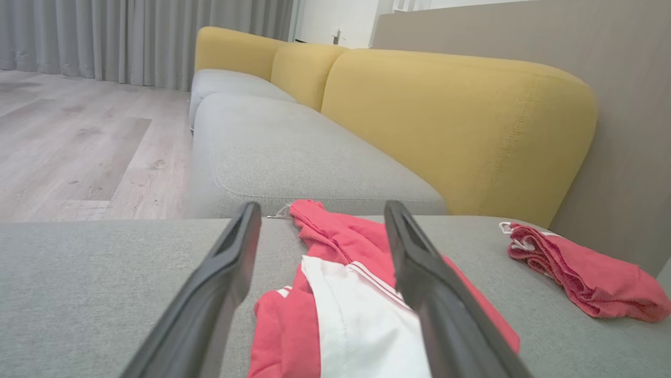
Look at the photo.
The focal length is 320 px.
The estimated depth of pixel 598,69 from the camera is 81 cm.
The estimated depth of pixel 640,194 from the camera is 73 cm.
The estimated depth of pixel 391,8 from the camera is 181 cm.
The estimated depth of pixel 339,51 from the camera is 165 cm.
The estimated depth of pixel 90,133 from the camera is 154 cm.
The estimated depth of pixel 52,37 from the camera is 261 cm.
